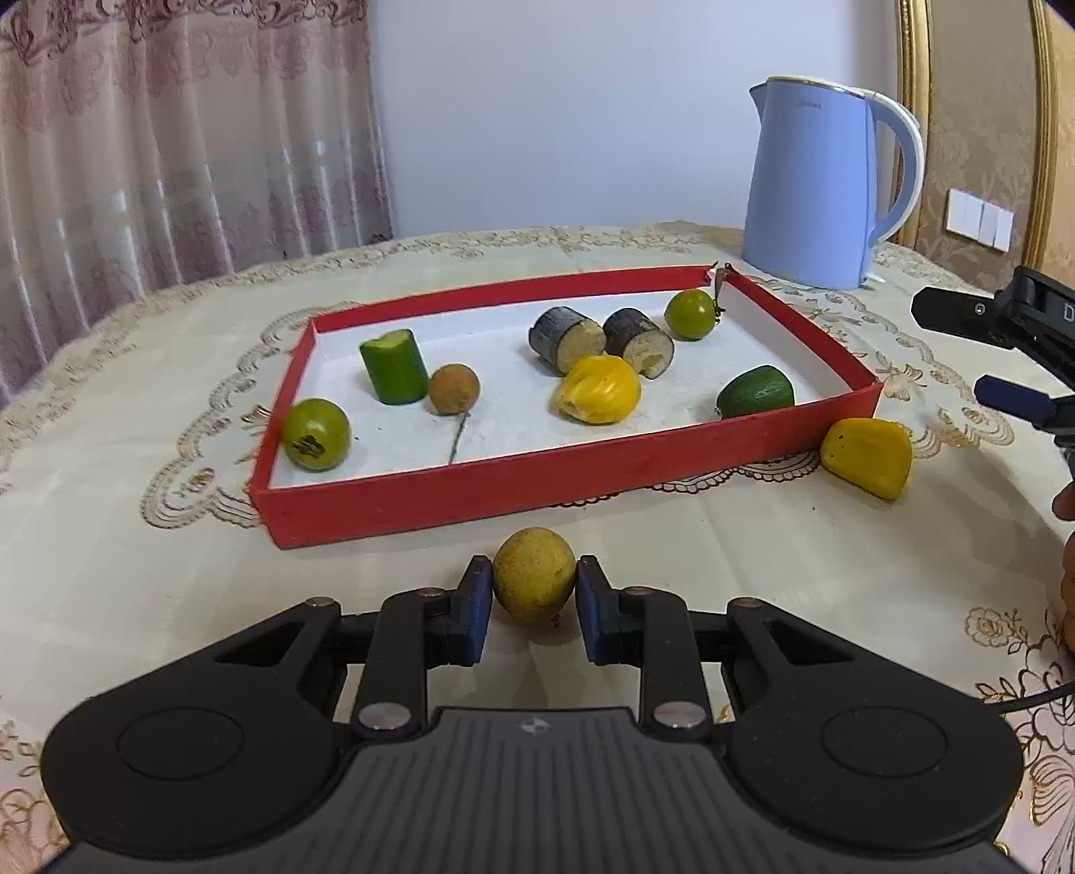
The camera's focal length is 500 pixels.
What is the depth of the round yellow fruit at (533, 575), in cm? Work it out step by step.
Actual size ≈ 2.8 cm
Endpoints: (532, 623), (536, 527)
Size in pixels = √((536 - 532)² + (623 - 527)²) = 96 px
Depth = focal length · actual size / size in pixels = 500 · 2.8 / 96 = 14.6 cm
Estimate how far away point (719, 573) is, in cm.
18.2
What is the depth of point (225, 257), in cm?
81.9
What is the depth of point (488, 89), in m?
0.997
